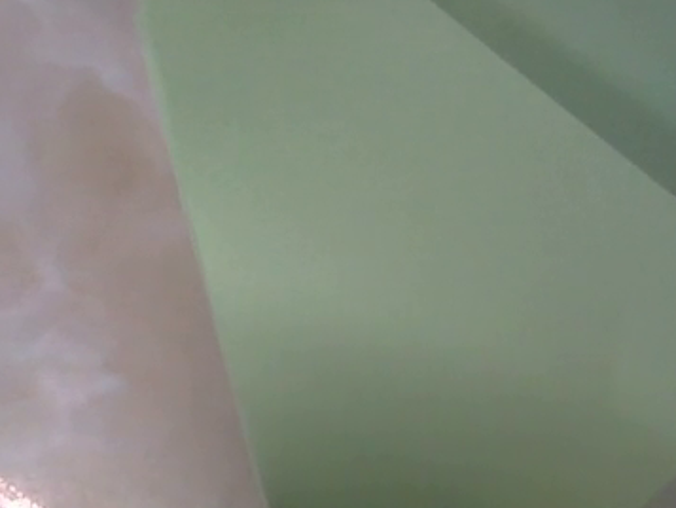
* **depth of point column 408, row 150:** 11.7 cm
* **depth to point column 421, row 6:** 12.1 cm
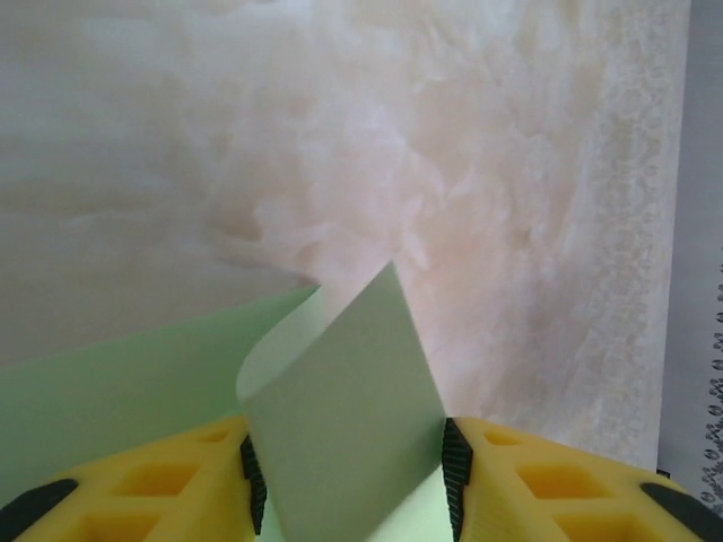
* **depth of point column 153, row 203:** 8.8 cm
* **depth to point column 571, row 483:** 6.9 cm
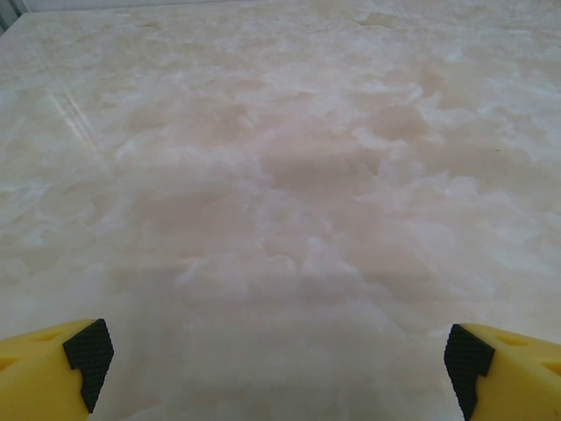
* **depth of point column 91, row 91:** 26.7 cm
* **depth to point column 22, row 168:** 21.9 cm
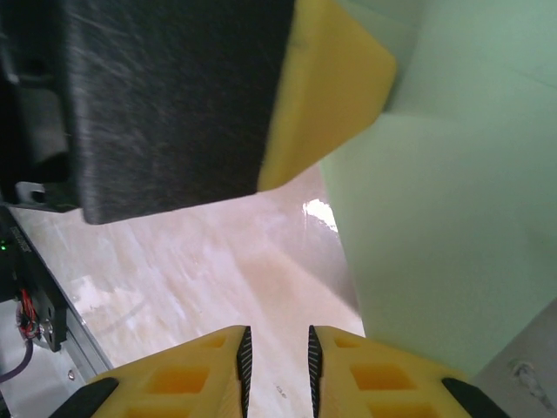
* **depth of point column 524, row 279:** 7.3 cm
* **depth to point column 286, row 131:** 5.8 cm
